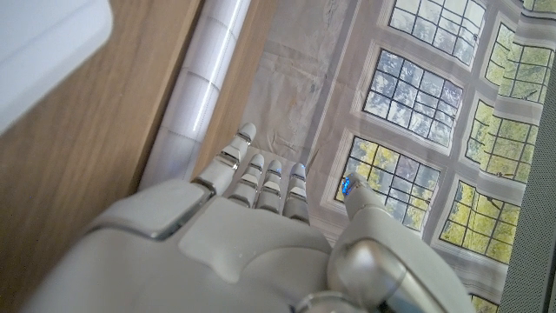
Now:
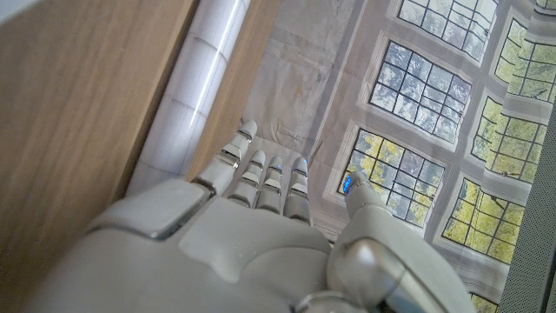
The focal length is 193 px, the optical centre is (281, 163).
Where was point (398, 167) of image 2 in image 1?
[393, 172]
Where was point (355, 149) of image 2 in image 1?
[351, 156]
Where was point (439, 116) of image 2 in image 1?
[432, 120]
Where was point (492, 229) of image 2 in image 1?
[489, 229]
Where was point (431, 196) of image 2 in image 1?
[427, 200]
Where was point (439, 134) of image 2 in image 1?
[433, 138]
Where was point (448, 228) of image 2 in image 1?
[445, 230]
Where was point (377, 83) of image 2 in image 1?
[370, 90]
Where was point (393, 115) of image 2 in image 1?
[387, 121]
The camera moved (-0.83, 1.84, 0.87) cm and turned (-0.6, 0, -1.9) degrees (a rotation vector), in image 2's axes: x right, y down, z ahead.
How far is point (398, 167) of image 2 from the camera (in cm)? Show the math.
In image 1: (393, 172)
Lens distortion: small
Without the rotation = (393, 172) rotated by (0.6, 0, 1.9) degrees = (393, 174)
Shift in y = 174 - 167 = 7 px, too small to triangulate
Depth by eye ~ 50.4 cm
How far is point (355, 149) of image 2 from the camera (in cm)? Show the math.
In image 1: (351, 156)
Lens distortion: small
Without the rotation = (351, 156) rotated by (0.6, 0, 1.9) degrees = (351, 156)
Shift in y = 156 - 149 = 7 px, too small to triangulate
Depth by eye ~ 49.2 cm
